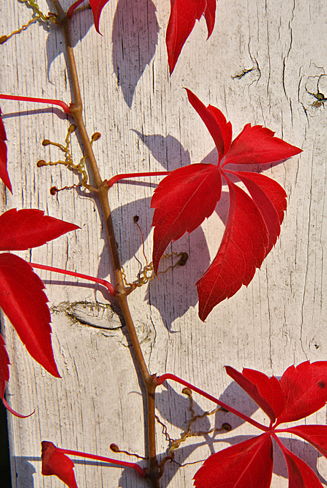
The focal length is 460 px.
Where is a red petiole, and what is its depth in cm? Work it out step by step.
Location: (211, 399)
Opposite edges: (161, 375), (269, 429)
Apparent size = √((269 − 161)² + (429 − 375)²) = 121 px
Actual size ≈ 5.8 cm
Distance = focal length × actual size ÷ apparent size = 460 × 5.8 ÷ 121 = 22.0 cm
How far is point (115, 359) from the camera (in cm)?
24.8
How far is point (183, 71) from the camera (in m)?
0.252
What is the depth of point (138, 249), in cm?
24.9
